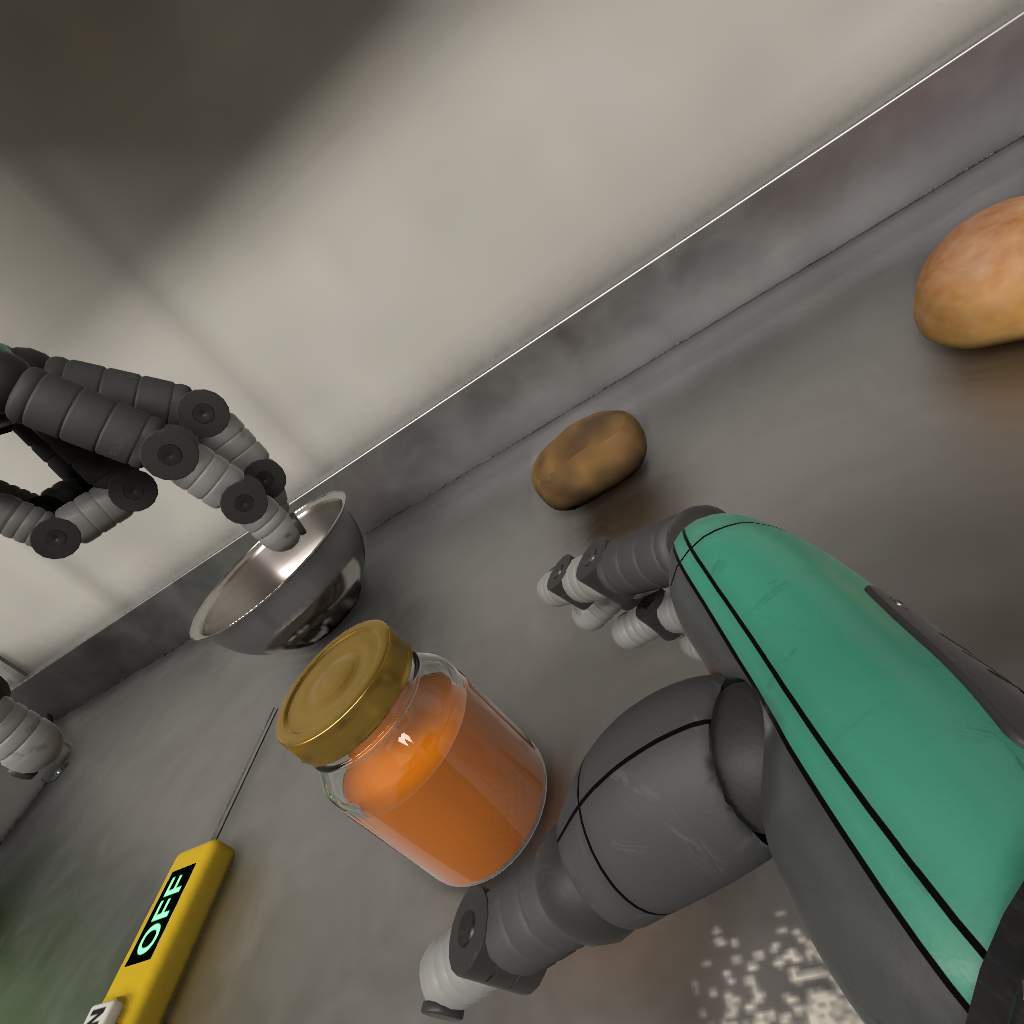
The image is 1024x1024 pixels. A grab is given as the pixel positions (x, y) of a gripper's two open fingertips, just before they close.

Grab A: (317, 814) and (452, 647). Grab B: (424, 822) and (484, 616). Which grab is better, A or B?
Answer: A

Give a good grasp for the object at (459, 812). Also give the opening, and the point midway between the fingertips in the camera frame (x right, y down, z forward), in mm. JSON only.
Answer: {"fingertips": [[307, 821], [454, 637]], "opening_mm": 90, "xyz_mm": [-52, 87, 247]}

